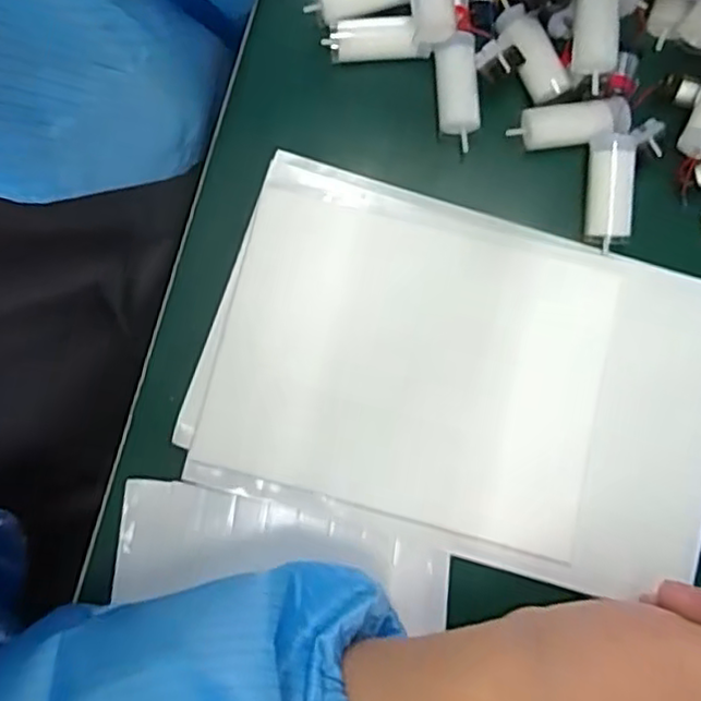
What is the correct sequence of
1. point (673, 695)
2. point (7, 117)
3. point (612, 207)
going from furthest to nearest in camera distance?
point (612, 207)
point (673, 695)
point (7, 117)

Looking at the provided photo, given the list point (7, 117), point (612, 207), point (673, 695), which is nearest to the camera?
point (7, 117)

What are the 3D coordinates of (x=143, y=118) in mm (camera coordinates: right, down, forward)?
(-79, -89, 253)

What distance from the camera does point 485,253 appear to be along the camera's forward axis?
33.8 cm

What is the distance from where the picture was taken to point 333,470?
33.5 centimetres

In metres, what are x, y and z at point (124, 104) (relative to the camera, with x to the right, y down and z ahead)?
(-0.081, -0.088, 0.236)

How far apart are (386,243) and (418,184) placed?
3.3 centimetres

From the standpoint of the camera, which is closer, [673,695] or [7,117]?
[7,117]

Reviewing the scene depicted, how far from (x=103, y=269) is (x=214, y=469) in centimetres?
10.4

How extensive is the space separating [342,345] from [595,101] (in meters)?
0.171

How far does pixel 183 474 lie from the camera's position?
32.7 centimetres

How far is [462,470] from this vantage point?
340 millimetres

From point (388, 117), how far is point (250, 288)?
111 mm

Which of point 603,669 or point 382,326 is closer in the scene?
point 603,669

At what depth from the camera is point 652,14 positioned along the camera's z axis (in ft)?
1.096

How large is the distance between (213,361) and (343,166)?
0.377 ft

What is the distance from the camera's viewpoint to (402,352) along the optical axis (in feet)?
1.133

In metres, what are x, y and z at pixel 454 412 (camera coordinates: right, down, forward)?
(0.050, 0.028, 0.345)

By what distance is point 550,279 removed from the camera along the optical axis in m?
0.338

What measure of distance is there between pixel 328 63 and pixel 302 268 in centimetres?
10.8

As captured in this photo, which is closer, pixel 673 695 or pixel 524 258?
pixel 673 695

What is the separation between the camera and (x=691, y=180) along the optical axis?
0.336 metres

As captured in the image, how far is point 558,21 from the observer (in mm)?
331
